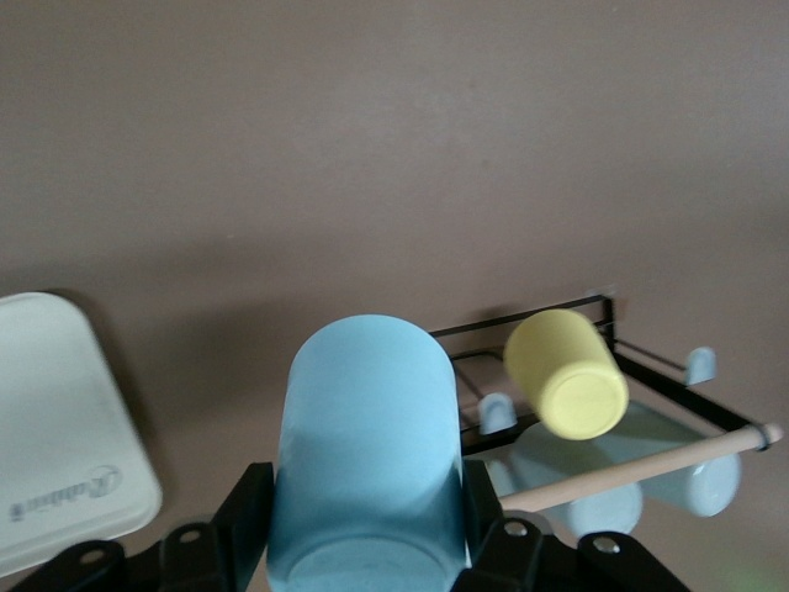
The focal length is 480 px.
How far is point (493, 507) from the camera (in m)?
0.12
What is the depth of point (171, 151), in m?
0.37
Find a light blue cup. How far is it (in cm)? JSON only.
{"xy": [367, 518], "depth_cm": 11.9}
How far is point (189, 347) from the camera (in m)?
0.40
